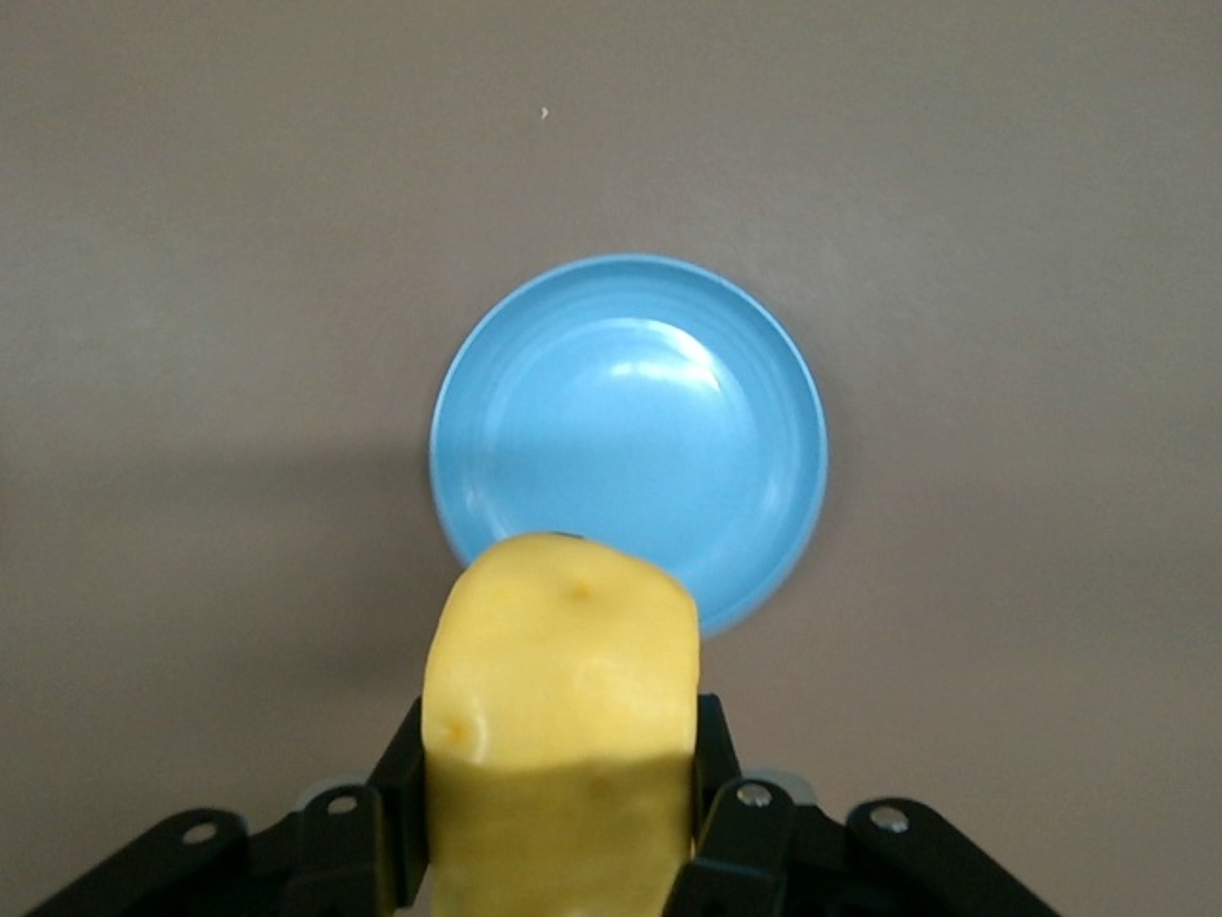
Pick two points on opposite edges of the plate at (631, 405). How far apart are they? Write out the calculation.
Real size ≈ 19.6 cm
Edge pixels: (447, 373), (823, 488)
Size in the image = √((823 − 447)² + (488 − 373)²) = 393 px
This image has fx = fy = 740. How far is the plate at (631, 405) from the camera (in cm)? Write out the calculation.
Depth = focal length × real size ÷ size in the image = 740 × 19.6 ÷ 393 = 36.9 cm
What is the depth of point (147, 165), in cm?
37.6
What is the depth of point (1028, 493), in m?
0.389
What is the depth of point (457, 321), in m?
0.383
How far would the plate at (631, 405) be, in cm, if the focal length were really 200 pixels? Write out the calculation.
Depth = focal length × real size ÷ size in the image = 200 × 19.6 ÷ 393 = 10.0 cm
